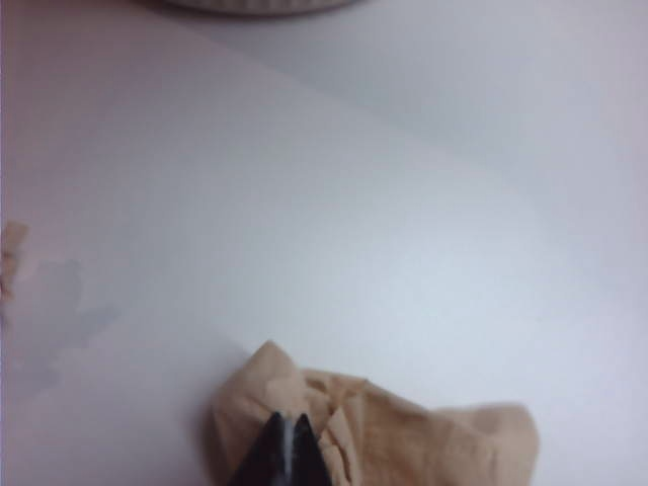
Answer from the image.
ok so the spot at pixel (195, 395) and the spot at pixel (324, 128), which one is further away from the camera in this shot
the spot at pixel (324, 128)
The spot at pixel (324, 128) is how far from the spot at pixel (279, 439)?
about 114 millimetres
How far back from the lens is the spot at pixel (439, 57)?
about 188 millimetres
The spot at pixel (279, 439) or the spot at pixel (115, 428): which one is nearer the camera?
the spot at pixel (279, 439)
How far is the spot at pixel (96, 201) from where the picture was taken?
about 147 millimetres
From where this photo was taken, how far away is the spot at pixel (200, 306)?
about 137 millimetres
